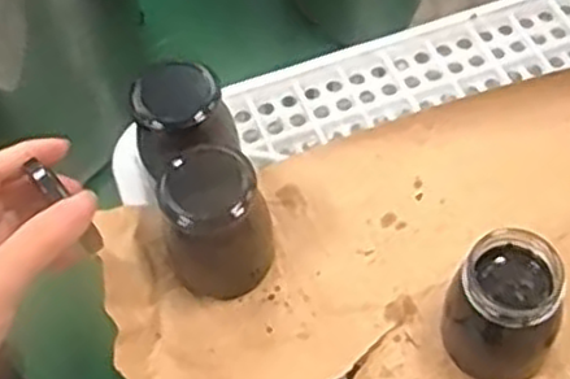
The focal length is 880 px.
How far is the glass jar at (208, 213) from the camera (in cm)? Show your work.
Opposite edges: (217, 146), (217, 300)
Real span ≈ 9.8 cm
Span in the image = 300 - 146 = 154 px
Distance from the camera = focal length · real span / span in the image = 880 · 9.8 / 154 = 56.0 cm
